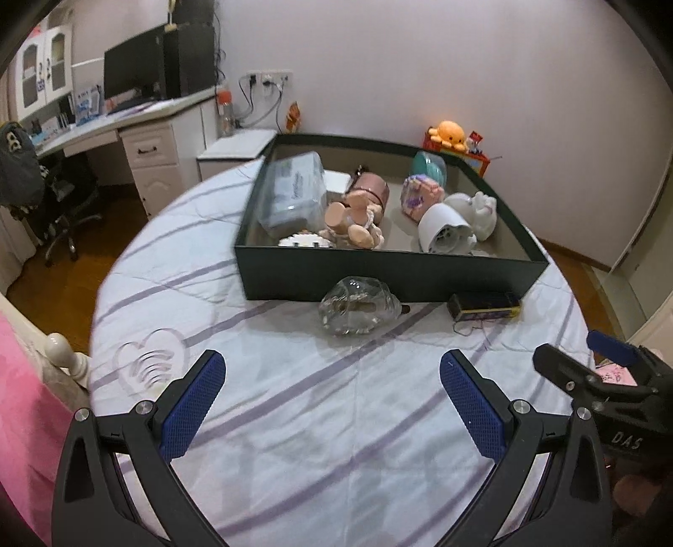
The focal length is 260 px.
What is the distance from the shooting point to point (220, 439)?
12.2 cm

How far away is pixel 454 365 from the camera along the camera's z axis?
9.2 cm

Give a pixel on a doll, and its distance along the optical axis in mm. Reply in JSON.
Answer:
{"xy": [353, 223], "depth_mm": 171}

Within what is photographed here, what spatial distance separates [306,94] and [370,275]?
1.314 m

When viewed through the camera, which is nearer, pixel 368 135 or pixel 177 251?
pixel 177 251

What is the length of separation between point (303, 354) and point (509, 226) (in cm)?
26.0

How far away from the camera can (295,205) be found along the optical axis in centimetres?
22.1

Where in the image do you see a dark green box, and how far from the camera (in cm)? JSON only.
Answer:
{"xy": [391, 274], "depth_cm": 17.8}

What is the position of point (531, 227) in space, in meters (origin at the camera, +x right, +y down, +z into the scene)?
(1.527, -0.375, 1.505)

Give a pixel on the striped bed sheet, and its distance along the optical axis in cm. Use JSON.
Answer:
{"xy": [320, 421], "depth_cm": 13.9}

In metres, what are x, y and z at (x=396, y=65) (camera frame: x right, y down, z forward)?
(0.326, -1.043, 0.926)

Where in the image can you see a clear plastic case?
(295, 192)

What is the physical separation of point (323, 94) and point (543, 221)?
1776 millimetres

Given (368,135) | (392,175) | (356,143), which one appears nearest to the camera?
(356,143)

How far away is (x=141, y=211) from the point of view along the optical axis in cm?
135.7

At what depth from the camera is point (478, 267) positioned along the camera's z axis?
7.00 inches

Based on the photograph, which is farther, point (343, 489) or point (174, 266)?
point (174, 266)

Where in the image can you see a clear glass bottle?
(358, 305)

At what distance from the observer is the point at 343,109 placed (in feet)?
3.740

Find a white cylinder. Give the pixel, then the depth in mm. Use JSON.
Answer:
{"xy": [442, 229], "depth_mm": 226}

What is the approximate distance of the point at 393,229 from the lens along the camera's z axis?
270 millimetres

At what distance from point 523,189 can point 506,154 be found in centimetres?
30.4

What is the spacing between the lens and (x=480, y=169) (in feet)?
3.552
